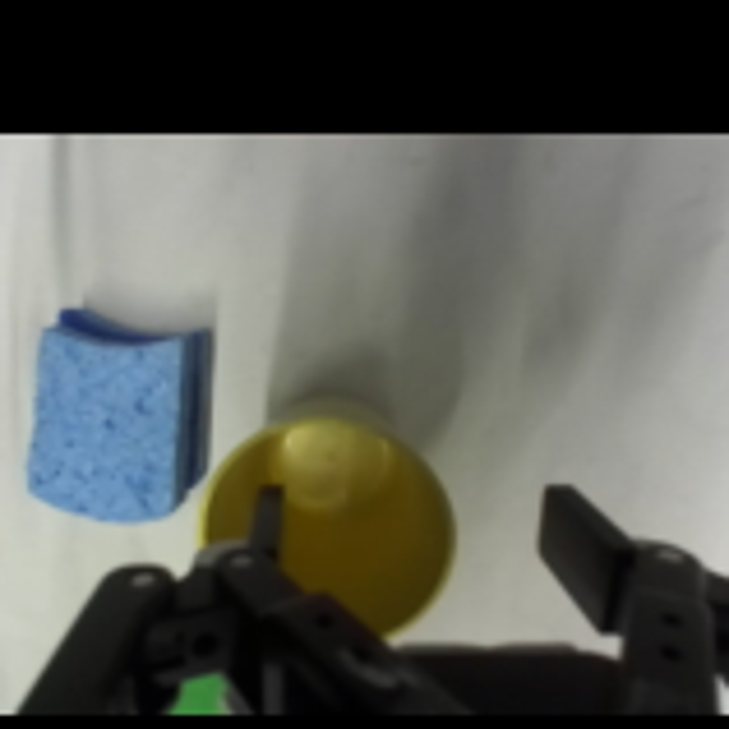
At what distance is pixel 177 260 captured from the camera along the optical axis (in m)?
0.227

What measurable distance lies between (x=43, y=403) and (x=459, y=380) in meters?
0.161

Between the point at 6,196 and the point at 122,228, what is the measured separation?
48 mm

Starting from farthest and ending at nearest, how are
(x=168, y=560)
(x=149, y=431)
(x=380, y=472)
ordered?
(x=168, y=560), (x=380, y=472), (x=149, y=431)

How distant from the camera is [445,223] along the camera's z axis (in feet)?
0.744

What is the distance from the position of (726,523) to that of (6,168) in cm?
33.2

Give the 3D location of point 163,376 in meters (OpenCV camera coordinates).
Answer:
(-0.071, 0.004, 0.194)

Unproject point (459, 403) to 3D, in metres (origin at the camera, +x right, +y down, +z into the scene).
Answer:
(0.039, 0.017, 0.237)

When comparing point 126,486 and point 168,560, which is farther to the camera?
point 168,560

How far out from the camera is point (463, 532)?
24.5 centimetres

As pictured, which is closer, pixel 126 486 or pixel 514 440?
pixel 126 486

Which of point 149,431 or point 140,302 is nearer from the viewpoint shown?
point 149,431

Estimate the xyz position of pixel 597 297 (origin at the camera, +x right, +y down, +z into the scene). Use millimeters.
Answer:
(91, -25, 231)

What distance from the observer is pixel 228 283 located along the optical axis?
0.229 m

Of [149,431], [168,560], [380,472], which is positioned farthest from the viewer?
[168,560]

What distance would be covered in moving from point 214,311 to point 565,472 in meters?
0.163

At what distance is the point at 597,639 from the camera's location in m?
0.253

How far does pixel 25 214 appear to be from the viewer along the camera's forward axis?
0.224 m

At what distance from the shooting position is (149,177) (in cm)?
22.2

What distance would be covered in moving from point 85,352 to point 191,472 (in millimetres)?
61

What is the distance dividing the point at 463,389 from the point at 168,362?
11.9 centimetres

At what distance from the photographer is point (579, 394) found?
0.237m

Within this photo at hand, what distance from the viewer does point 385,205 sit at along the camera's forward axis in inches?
8.87
